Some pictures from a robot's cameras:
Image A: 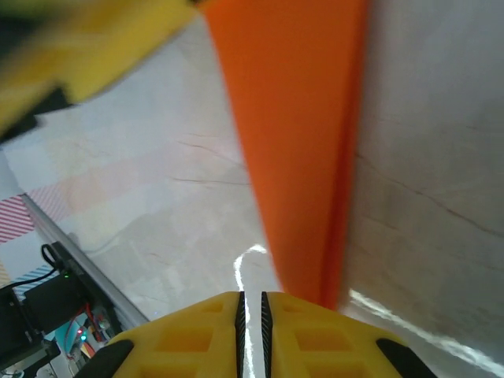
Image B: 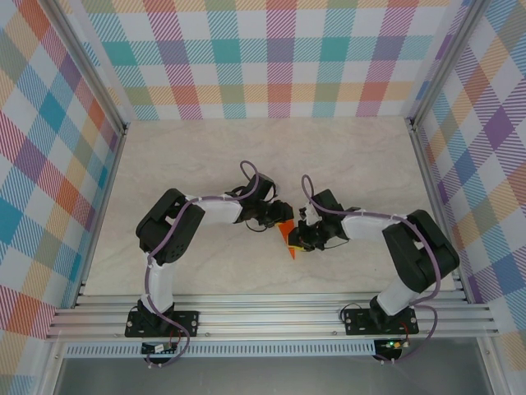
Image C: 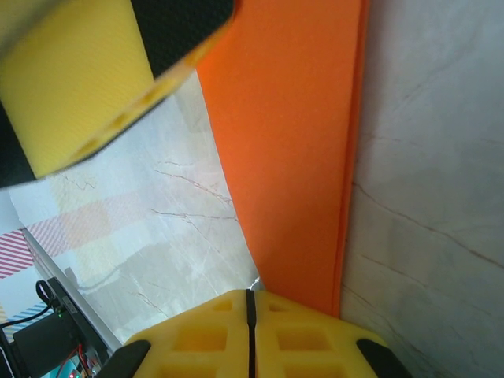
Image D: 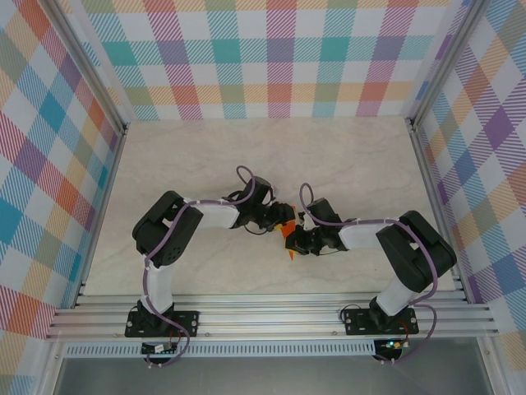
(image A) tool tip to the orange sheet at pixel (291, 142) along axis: 0.5 inches
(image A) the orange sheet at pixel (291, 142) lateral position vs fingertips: Right by 0.4 inches
